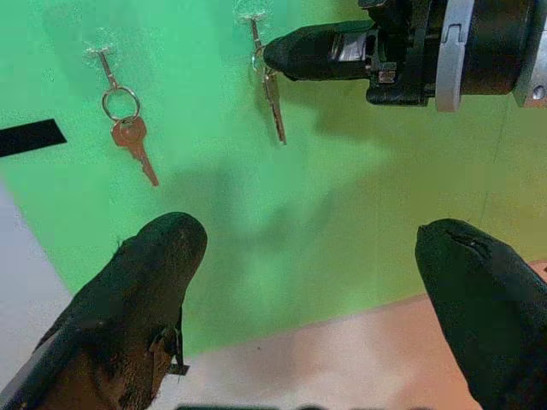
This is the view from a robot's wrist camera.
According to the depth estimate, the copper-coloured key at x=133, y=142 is 23.4 cm from the camera.
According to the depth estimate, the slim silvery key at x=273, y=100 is 24.5 cm from the camera.
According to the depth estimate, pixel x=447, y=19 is 14.1 cm from the camera.
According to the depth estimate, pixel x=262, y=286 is 33.1 cm from the camera.
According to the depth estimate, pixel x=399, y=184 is 30.7 cm from the camera.
